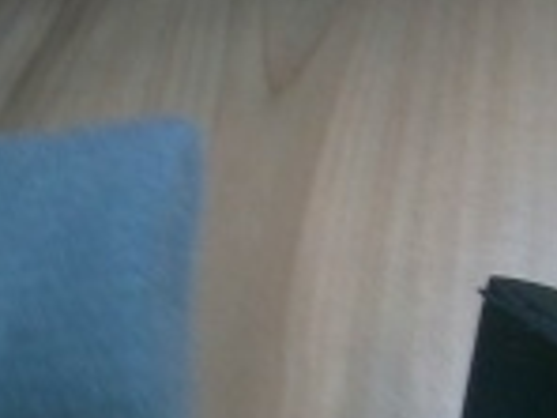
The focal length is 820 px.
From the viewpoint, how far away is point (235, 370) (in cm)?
14.2

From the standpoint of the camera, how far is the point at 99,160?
152 mm

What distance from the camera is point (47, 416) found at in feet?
0.384

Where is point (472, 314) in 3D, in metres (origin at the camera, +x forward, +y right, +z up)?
(0.151, 0.033, -0.019)

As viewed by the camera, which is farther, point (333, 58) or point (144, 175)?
point (333, 58)

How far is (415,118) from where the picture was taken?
0.179 m

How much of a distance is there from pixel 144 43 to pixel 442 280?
8.7 centimetres

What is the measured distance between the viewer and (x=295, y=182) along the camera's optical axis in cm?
16.7

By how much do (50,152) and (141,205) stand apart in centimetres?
2.4

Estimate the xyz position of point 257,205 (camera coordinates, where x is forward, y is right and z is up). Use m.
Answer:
(0.164, -0.005, 0.001)

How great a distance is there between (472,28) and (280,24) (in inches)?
1.64

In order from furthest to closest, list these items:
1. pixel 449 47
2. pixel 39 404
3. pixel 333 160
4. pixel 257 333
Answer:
pixel 449 47, pixel 333 160, pixel 257 333, pixel 39 404

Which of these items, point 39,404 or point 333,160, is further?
point 333,160

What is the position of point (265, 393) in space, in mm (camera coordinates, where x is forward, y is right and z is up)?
(139, -2, -32)

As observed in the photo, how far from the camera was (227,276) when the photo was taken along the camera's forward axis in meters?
0.153

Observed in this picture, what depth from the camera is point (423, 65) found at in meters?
0.188

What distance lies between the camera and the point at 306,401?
13.9cm

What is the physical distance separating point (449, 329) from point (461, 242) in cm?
1.9

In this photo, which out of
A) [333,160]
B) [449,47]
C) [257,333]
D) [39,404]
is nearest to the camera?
[39,404]

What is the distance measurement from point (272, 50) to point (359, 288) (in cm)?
6.4

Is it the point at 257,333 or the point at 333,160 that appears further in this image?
the point at 333,160

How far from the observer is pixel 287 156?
171 millimetres

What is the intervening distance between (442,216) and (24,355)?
0.274 ft
